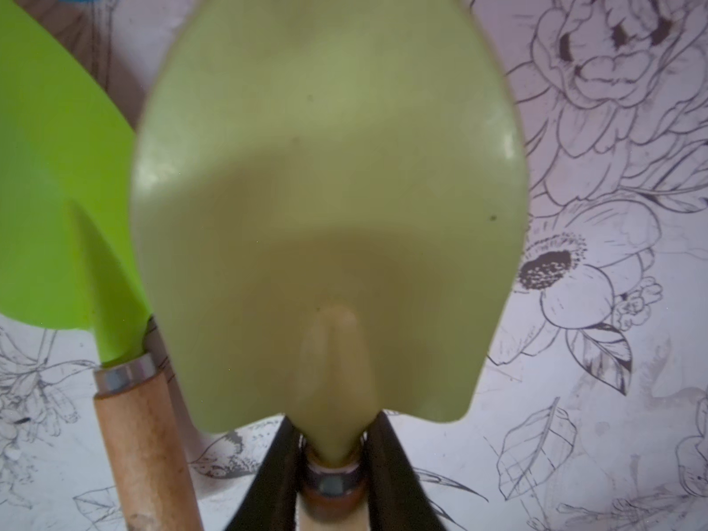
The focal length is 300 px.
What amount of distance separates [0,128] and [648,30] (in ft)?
0.693

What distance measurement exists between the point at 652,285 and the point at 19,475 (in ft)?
0.932

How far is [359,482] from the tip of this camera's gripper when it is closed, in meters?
0.022

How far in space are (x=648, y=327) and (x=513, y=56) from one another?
13.0 cm

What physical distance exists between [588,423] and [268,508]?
16.8cm

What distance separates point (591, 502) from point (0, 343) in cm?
28.7

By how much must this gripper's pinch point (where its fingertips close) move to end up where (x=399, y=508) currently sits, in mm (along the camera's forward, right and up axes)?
(-35, 15, 4)

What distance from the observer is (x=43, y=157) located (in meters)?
0.083

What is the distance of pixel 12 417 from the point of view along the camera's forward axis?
11.1 cm

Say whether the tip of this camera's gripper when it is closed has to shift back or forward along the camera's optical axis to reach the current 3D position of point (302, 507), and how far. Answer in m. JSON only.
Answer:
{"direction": "back", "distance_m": 0.020}

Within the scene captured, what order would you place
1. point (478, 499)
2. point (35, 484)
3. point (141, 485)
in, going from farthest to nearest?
point (478, 499)
point (35, 484)
point (141, 485)

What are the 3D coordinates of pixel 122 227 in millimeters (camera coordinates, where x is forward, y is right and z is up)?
(97, -80, 12)

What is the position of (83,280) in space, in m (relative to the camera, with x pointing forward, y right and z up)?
(0.095, -0.092, -0.005)

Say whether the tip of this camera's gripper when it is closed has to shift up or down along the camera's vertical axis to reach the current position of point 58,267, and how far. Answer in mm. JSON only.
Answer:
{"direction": "up", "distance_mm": 48}

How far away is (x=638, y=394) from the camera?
0.157 m

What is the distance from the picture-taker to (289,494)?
6.8 centimetres

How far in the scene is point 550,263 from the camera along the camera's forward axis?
13.0 centimetres

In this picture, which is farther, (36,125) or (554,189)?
(554,189)

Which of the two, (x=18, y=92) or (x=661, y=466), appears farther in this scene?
(x=661, y=466)

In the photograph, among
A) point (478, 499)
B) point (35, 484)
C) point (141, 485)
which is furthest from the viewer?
point (478, 499)

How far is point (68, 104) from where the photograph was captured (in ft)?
0.255

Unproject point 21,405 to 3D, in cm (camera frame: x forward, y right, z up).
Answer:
(11.0, -13.2, -5.2)

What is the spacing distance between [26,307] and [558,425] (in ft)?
0.751

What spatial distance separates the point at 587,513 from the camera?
17.6cm

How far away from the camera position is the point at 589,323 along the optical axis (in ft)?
0.464

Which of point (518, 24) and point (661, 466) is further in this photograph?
point (661, 466)

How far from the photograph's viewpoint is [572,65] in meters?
0.110
